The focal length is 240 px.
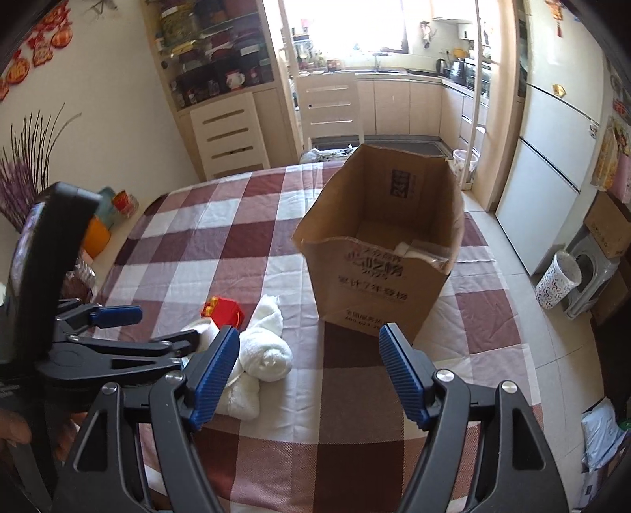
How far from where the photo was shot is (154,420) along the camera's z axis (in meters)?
0.05

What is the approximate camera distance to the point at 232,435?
253mm

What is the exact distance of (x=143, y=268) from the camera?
19.18 inches

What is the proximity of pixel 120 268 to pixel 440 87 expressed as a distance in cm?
282.7

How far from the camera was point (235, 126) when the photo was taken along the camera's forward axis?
46.84 inches

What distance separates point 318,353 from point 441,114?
2.71 m

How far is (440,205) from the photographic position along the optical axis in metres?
0.34

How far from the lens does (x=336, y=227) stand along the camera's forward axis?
1.082 ft

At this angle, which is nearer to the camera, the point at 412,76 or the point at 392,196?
the point at 392,196

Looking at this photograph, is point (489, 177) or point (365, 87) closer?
point (489, 177)

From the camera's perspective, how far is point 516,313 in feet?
0.97

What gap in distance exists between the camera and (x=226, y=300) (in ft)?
1.11

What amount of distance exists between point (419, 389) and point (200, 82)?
1638mm

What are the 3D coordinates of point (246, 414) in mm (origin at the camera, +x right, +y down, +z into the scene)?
(-84, 192, 254)

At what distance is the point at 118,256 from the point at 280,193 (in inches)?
20.33

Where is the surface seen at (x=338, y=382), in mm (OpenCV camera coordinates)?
(33, 158, 289)

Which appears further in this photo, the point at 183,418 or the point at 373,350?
the point at 373,350

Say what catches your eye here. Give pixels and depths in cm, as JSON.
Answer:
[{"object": "cardboard box", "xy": [378, 257], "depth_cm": 21.2}]
